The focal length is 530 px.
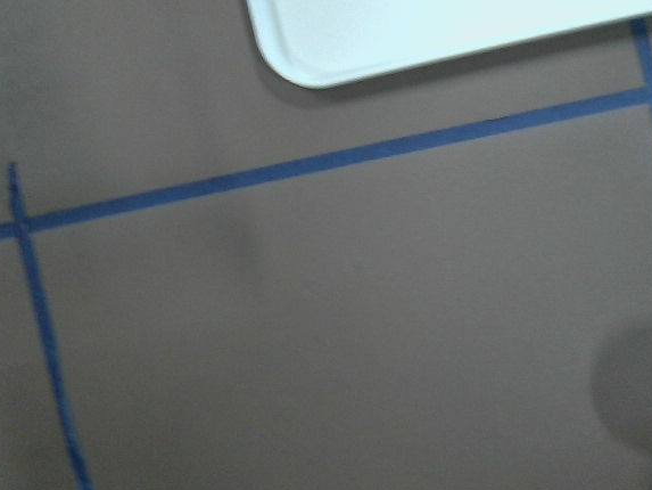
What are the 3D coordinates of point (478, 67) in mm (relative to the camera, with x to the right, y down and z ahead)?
(90, -104, 308)

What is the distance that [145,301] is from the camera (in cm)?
31.9

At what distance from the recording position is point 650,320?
11.88 inches

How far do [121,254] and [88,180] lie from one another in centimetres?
4.9

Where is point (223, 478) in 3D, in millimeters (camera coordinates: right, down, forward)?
(-61, 138, 317)

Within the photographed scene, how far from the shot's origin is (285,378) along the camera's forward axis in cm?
31.5

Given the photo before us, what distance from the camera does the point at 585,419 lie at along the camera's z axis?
30.3cm

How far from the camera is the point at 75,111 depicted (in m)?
0.32

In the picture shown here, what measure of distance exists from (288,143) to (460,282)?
0.428ft

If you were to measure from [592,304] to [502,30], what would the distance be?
168 mm

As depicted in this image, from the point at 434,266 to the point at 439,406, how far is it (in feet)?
0.27

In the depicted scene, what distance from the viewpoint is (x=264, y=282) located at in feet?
1.03

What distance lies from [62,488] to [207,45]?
280mm

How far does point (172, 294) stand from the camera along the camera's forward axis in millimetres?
319

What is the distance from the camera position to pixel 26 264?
32.3 cm

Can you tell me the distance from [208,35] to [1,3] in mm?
130

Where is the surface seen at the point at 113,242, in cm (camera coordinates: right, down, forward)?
(-12.8, -0.2, 32.0)

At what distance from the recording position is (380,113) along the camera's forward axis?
312mm
